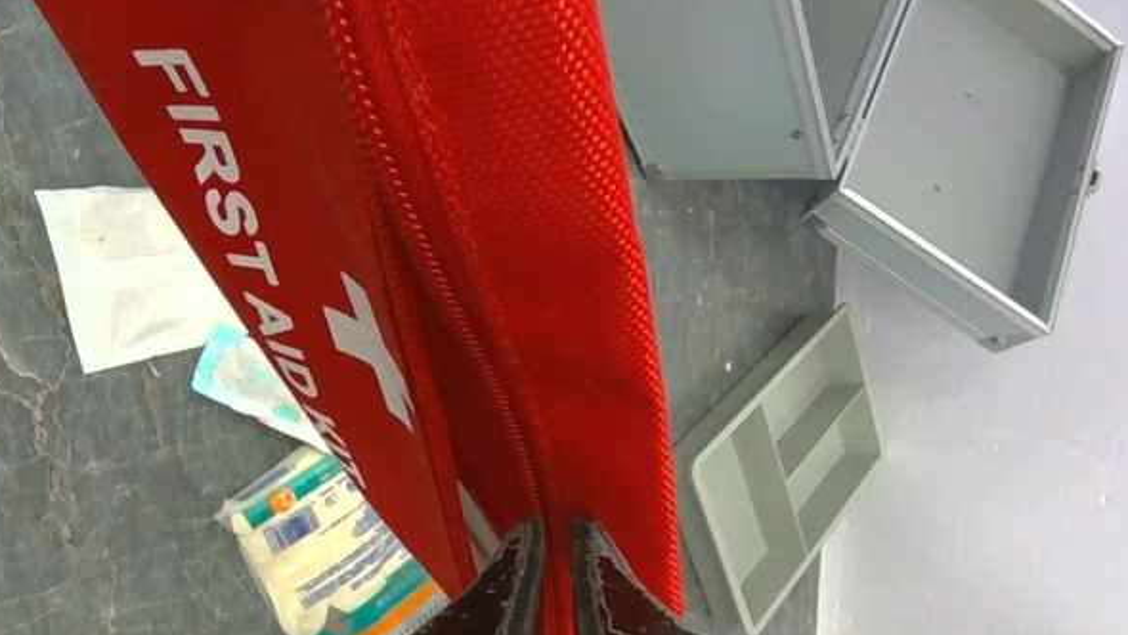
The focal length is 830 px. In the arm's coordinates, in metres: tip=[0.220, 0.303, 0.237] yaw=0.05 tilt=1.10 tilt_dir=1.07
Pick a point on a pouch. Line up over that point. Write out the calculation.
Pouch: pixel (505, 270)
Going straight down, the gripper lands at: (125, 478)
Gap right in the picture ≈ -0.030 m, ignoring height (the point only appears right of the landing spot because of the viewpoint)
Gap up in the picture ≈ 0.042 m
Picture right, in the arm's axes = (cos(yaw), sin(yaw)) = (cos(0.05), sin(0.05)) = (0.999, 0.050)
Picture up, in the arm's axes = (-sin(yaw), cos(yaw)) = (-0.050, 0.999)
Move = gap right × picture right + gap up × picture up = -0.030 × (0.999, 0.050) + 0.042 × (-0.050, 0.999) = (-0.032, 0.040) m
Goal = tip + move = (0.220, 0.303) + (-0.032, 0.040) = (0.188, 0.343) m
Length of the move = √((-0.032)² + 0.040²) = 0.051 m
Lined up before moving (within 0.02 m)? 0.051 ≥ 0.02, so no
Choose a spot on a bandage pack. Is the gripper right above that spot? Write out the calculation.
Bandage pack: pixel (325, 555)
Going straight down, the gripper lands at: (125, 478)
Gap right in the picture ≈ 0.075 m
Gap up in the picture ≈ -0.036 m
Picture right, in the arm's axes = (cos(yaw), sin(yaw)) = (cos(0.05), sin(0.05)) = (0.999, 0.050)
Picture up, in the arm's axes = (-sin(yaw), cos(yaw)) = (-0.050, 0.999)
Move = gap right × picture right + gap up × picture up = 0.075 × (0.999, 0.050) + (-0.036) × (-0.050, 0.999) = (0.077, -0.032) m
Goal = tip + move = (0.220, 0.303) + (0.077, -0.032) = (0.297, 0.271) m
Length of the move = √(0.077² + (-0.032)²) = 0.083 m
Lined up (within 0.02 m)? 0.083 ≥ 0.02, so no
